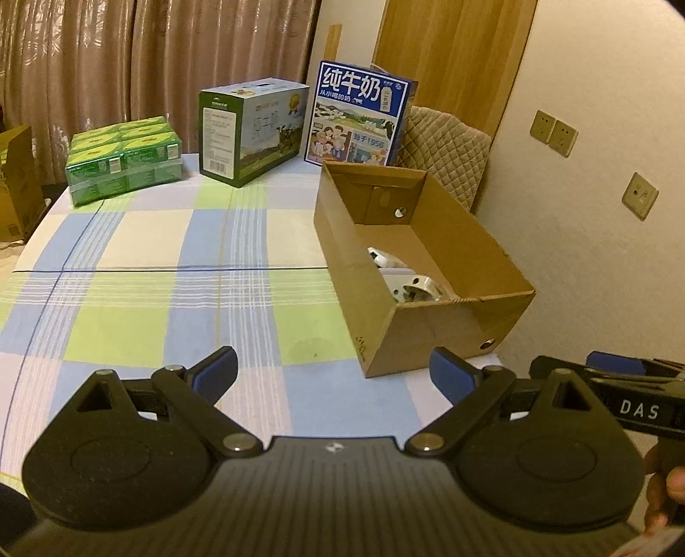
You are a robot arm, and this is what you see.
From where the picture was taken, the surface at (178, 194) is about 610 mm away.
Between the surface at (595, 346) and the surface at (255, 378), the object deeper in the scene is the surface at (595, 346).
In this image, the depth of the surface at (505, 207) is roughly 952 mm.
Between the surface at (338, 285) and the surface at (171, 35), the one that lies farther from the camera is the surface at (171, 35).
